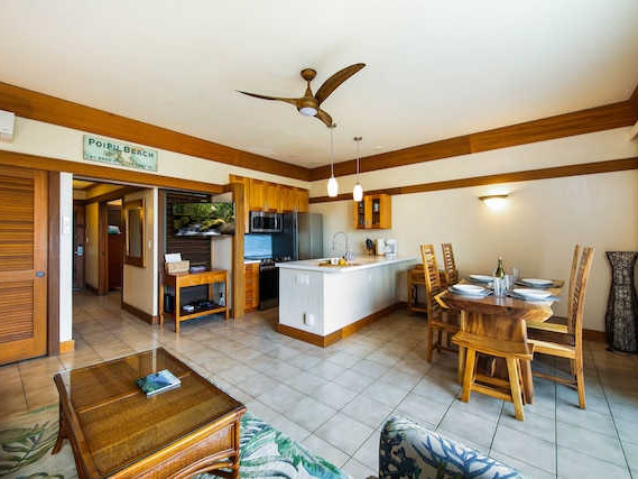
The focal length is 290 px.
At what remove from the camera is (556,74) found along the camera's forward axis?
9.57ft

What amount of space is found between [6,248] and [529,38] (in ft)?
17.2

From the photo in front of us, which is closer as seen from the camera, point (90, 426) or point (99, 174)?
point (90, 426)

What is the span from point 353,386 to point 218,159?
404 centimetres

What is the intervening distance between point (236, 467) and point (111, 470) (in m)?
0.60

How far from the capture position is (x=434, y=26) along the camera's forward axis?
2220mm

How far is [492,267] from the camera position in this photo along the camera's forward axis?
4.51 m

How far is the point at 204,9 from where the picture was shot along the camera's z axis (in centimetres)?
199

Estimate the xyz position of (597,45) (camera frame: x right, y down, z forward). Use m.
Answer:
(2.28, -1.59, 2.48)

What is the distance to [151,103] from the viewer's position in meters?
3.34

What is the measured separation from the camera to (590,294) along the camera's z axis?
381 cm

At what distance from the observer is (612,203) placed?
3.70 m

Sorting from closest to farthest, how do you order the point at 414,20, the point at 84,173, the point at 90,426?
1. the point at 90,426
2. the point at 414,20
3. the point at 84,173

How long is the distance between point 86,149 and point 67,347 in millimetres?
2343

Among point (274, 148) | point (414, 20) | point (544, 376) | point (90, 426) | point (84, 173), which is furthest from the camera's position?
point (274, 148)

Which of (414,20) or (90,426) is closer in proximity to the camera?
(90,426)

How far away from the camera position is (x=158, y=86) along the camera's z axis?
296 cm

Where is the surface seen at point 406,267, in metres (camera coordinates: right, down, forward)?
(1.59, 0.51, 5.39)

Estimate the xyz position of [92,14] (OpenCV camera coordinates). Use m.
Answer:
(-1.60, -1.59, 1.99)

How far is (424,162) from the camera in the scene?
5089 millimetres

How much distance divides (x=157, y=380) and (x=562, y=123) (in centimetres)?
523

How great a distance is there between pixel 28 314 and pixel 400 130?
516cm
